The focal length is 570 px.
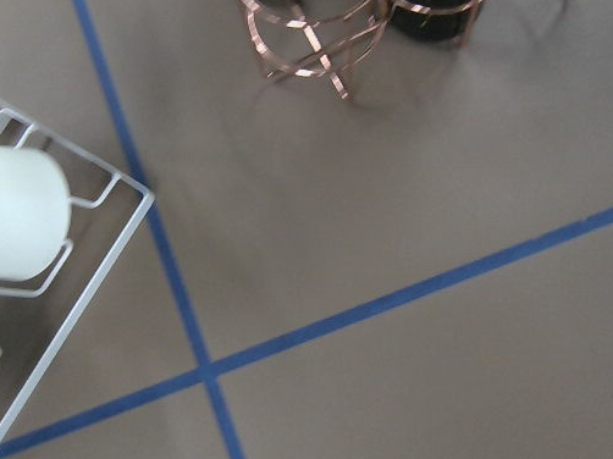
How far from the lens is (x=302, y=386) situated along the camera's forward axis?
37.0 cm

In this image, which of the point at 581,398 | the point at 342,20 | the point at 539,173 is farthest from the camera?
the point at 342,20

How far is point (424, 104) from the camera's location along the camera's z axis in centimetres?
39.5

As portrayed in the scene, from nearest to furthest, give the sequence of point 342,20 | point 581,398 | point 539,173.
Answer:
point 581,398 → point 539,173 → point 342,20

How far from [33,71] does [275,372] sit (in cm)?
29.1

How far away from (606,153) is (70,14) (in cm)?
40.2

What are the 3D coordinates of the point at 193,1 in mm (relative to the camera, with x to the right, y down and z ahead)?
(-86, -173, 424)

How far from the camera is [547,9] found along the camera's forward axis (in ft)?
1.312

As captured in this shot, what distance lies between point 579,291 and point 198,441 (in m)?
0.261

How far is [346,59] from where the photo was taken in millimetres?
406

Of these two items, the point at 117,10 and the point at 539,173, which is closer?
the point at 539,173

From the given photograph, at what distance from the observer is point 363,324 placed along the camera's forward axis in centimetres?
37.3

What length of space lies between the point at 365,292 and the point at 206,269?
109 mm

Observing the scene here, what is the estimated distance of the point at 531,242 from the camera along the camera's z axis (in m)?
0.374

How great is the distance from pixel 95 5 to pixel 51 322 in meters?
0.242

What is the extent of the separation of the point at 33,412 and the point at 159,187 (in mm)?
174

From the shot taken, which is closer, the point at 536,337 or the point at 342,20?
the point at 536,337

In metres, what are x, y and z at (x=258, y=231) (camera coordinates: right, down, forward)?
(-0.033, 0.001, 0.390)

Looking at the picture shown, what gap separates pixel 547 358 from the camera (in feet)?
1.185

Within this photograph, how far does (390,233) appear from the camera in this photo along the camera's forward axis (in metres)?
0.382

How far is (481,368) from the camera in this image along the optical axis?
1.192ft

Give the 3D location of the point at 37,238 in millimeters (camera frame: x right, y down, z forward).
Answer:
(-140, 5, 292)
